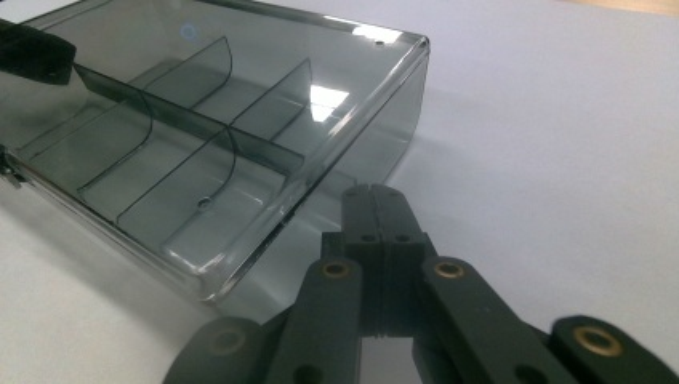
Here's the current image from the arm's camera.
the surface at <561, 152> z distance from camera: 15.6 cm.
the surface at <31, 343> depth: 11.7 cm.
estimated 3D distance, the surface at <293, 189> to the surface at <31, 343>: 11.2 cm.
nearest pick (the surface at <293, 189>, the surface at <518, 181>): The surface at <293, 189>.
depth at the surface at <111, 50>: 20.1 cm.
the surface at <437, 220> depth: 13.8 cm.
